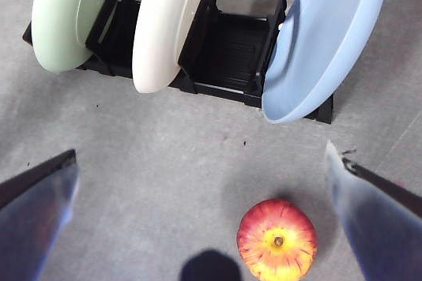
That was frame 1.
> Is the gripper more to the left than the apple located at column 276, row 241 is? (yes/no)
Yes
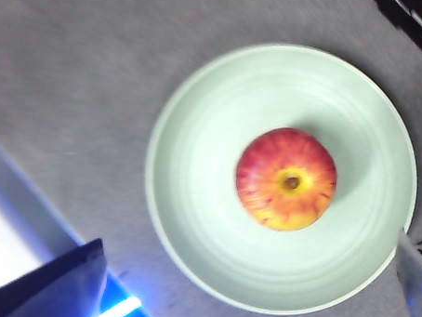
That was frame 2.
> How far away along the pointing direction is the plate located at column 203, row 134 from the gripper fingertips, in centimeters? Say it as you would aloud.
Twenty centimetres
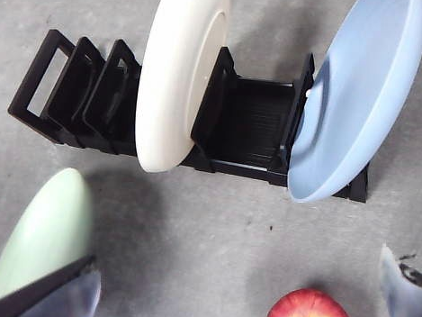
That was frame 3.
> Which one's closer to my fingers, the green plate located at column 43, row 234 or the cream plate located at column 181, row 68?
The cream plate
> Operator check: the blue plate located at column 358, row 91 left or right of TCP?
Right
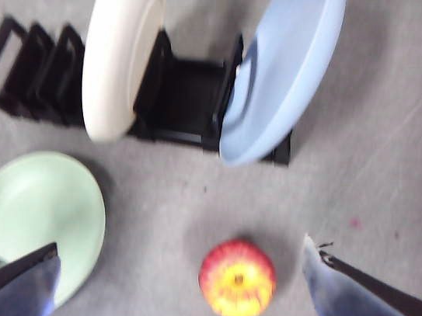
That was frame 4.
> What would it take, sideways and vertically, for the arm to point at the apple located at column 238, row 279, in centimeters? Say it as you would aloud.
Five centimetres to the right, twelve centimetres down
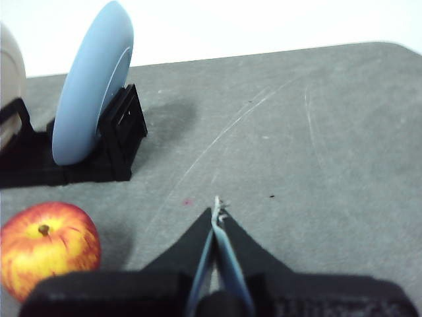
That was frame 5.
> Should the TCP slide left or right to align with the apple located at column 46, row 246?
Left
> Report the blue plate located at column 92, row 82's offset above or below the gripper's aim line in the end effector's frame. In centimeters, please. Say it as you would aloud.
Four centimetres up
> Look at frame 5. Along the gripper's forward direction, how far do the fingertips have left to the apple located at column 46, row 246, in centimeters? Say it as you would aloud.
Five centimetres
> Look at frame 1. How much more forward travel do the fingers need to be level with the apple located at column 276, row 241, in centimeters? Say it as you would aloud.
Twelve centimetres
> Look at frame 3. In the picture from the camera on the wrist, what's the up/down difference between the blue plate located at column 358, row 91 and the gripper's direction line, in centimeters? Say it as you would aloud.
Two centimetres up
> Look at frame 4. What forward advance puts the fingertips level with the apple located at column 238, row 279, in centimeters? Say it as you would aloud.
Fourteen centimetres
